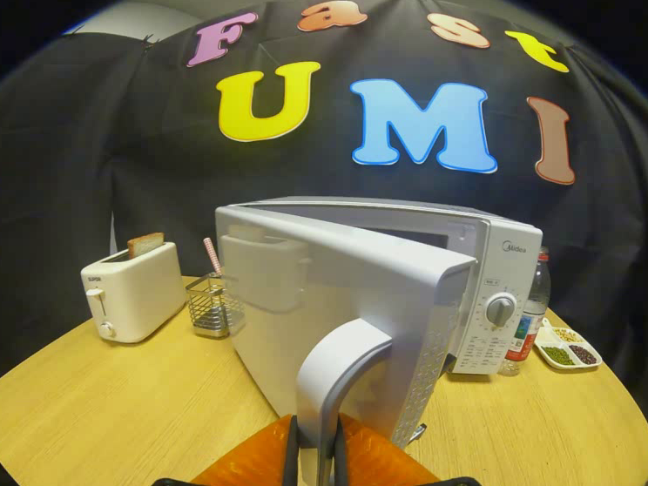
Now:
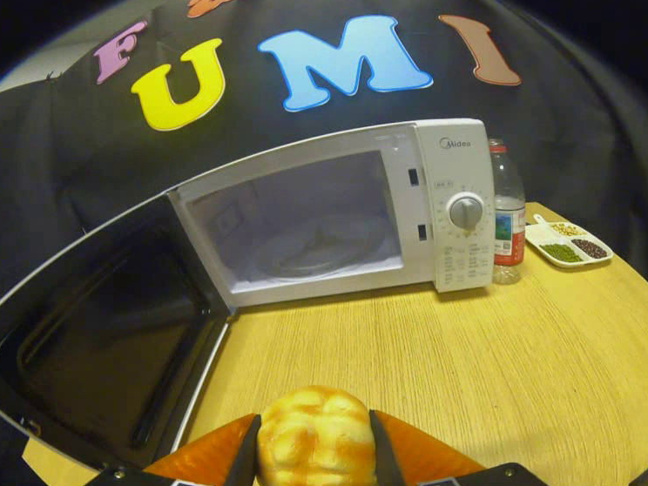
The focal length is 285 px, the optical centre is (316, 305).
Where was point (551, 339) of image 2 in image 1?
[536, 425]
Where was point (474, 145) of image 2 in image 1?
[527, 252]
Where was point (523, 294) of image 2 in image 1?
[519, 386]
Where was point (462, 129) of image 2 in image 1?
[524, 235]
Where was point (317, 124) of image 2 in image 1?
[377, 183]
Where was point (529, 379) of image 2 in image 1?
[512, 455]
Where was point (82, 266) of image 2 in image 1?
moved
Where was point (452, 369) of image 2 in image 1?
[451, 440]
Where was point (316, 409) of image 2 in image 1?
hidden
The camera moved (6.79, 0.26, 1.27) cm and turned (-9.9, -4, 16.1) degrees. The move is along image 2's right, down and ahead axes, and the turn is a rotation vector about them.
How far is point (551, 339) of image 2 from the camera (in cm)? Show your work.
Same point in image 1: (536, 425)
Lens distortion: too large to triangulate
Depth ≈ 23.2 cm
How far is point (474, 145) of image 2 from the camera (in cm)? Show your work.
Same point in image 1: (527, 252)
Lens distortion: too large to triangulate
Depth ≈ 19.8 cm
